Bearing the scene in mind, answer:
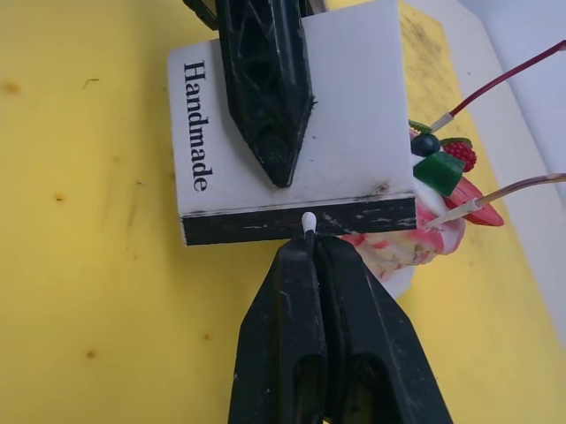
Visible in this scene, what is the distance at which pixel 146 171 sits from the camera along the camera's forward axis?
0.173m

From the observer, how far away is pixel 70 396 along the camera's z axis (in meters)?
0.126

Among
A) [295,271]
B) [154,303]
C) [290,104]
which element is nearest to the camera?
[295,271]

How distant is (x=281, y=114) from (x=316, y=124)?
1.3 centimetres

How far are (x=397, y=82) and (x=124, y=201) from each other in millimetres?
127

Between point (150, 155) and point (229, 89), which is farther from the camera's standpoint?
point (150, 155)

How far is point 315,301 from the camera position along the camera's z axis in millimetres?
68

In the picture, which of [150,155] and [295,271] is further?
[150,155]

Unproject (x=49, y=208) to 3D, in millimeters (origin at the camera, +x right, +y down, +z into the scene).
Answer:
(-97, 0, 144)

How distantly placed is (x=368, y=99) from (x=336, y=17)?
30 millimetres

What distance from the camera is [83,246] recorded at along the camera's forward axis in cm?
14.6

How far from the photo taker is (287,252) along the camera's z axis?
0.082 m

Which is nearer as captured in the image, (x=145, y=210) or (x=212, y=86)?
(x=212, y=86)

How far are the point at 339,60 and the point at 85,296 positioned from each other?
133mm

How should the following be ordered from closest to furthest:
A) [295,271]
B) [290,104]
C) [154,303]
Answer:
[295,271] < [290,104] < [154,303]

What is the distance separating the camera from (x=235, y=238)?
12.9 centimetres

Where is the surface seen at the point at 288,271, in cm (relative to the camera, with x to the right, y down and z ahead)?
(0.2, 1.4, 7.5)

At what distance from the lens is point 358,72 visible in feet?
0.369

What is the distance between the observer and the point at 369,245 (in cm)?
18.5

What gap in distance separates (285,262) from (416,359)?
32 mm

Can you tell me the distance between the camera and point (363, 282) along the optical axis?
0.074m

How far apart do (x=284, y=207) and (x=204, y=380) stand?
91mm

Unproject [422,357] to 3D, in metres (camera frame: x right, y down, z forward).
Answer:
(0.026, 0.027, 0.063)
